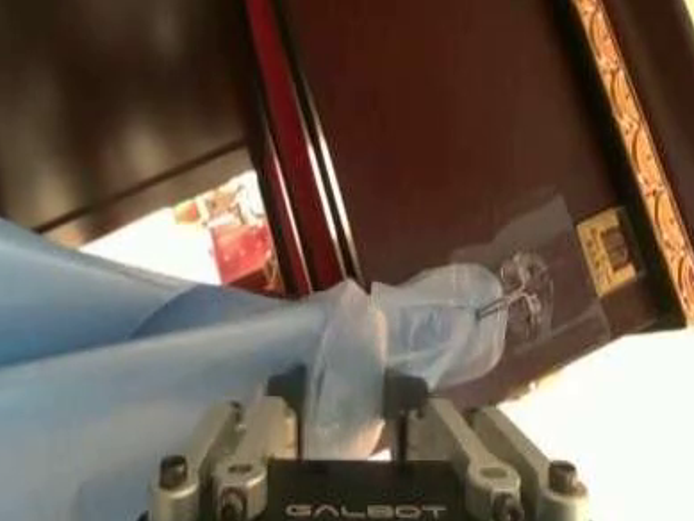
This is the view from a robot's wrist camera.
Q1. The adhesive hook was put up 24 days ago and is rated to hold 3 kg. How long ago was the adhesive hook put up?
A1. 24 days ago

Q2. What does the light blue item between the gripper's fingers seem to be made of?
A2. It seems to be made of thin, slightly see-through plastic or a similar thin material.

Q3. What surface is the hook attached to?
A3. It is attached to a dark brown, wood-like panel, which may be part of a piece of furniture.

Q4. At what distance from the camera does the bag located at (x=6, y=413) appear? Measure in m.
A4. Approx. 0.190 m.

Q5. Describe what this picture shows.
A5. A robot gripper holds a thin light blue item near a metal hook on a clear patch stuck to a dark brown panel with gold-coloured trim.

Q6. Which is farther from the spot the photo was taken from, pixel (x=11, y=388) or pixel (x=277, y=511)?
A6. Pixel (x=11, y=388).

